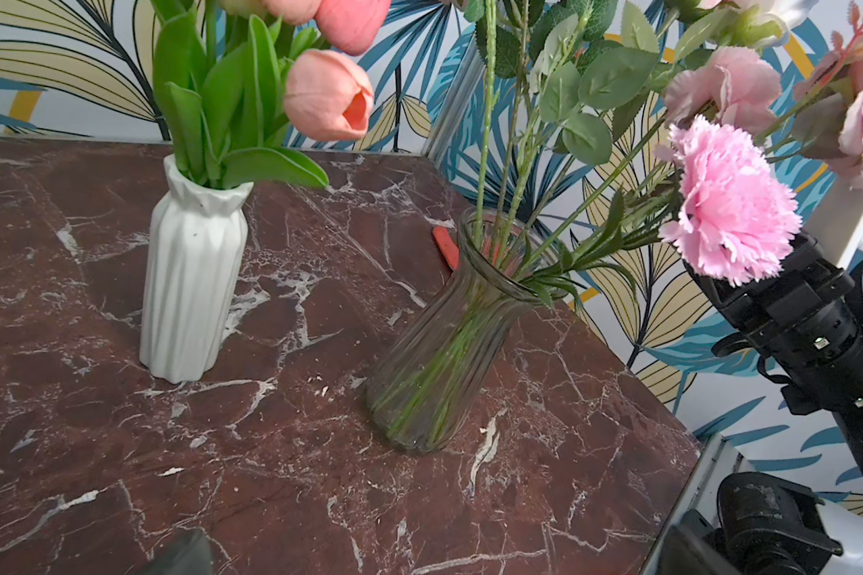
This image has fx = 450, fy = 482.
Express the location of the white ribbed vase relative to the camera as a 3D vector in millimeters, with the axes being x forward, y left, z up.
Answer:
[297, 154, 41]
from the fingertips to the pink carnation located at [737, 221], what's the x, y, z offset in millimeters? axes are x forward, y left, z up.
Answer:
[91, -125, 76]
